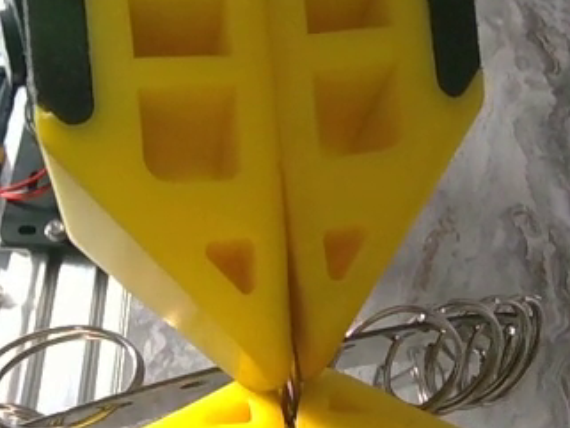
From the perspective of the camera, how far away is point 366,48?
0.077 m

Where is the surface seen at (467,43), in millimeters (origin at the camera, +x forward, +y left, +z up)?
(79, -21, 20)

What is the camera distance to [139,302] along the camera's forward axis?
422mm

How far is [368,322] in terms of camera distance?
42.1cm

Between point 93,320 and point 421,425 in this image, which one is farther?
point 93,320

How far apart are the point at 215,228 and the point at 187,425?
0.075 feet

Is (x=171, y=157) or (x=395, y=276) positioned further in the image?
(x=395, y=276)

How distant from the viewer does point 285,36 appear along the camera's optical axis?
7.4 centimetres

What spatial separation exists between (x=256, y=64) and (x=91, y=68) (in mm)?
17

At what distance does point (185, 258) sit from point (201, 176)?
0.013 m

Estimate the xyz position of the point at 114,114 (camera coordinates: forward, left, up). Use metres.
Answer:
(0.070, 0.017, 0.010)

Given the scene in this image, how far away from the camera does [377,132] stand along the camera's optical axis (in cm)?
8.2

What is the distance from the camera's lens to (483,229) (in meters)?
0.497

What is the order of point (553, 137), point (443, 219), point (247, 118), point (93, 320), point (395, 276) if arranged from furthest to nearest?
point (553, 137)
point (443, 219)
point (395, 276)
point (93, 320)
point (247, 118)

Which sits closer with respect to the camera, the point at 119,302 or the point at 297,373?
the point at 297,373

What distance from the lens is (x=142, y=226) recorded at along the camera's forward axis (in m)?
0.072

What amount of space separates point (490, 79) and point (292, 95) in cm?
54.2

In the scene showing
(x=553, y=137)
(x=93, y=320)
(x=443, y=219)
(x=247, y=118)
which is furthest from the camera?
(x=553, y=137)

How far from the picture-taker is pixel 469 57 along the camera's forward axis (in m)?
0.079

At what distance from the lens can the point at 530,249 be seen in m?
0.495

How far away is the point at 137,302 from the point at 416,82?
0.366 m

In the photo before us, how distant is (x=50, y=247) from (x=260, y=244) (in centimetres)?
38.1

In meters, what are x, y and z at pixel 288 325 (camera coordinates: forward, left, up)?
(0.077, 0.000, -0.012)
